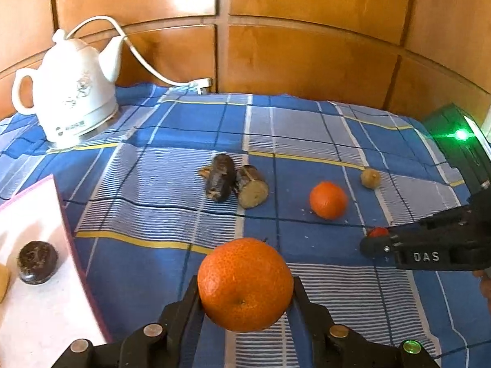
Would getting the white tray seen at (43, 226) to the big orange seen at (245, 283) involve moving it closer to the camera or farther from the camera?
closer
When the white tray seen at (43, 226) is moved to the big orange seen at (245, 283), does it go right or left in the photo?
right
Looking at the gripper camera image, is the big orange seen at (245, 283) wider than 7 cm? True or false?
false
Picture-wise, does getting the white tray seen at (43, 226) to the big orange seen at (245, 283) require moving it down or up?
down
